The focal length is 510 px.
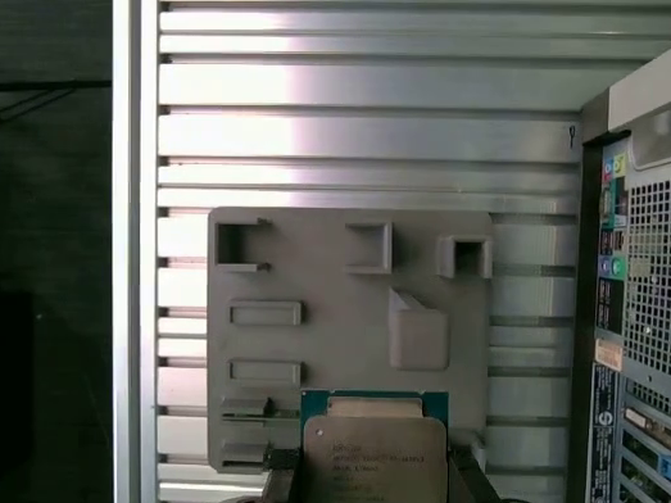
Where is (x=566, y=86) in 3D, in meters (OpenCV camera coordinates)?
(0.176, -0.126, 0.388)

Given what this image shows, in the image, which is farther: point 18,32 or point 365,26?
point 18,32

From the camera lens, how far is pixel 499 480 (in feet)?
1.295

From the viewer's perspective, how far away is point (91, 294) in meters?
1.261

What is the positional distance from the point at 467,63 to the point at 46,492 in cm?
142.0

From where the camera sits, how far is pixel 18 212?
1.274 metres

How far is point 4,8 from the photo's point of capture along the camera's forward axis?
1280 mm

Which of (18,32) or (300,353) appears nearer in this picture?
(300,353)

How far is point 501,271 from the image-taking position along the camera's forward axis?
0.393 metres

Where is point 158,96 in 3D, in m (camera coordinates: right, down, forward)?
(-0.139, -0.121, 0.404)

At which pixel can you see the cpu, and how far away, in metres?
[373,471], 0.148 metres

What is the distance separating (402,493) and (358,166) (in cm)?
28.6

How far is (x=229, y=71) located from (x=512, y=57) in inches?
8.59

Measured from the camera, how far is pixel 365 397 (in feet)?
0.539

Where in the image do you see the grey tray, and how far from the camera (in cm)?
[345,304], 39.2 cm

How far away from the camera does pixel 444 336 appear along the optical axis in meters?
0.250

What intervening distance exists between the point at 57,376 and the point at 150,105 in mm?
1107

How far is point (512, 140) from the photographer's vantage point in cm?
39.1
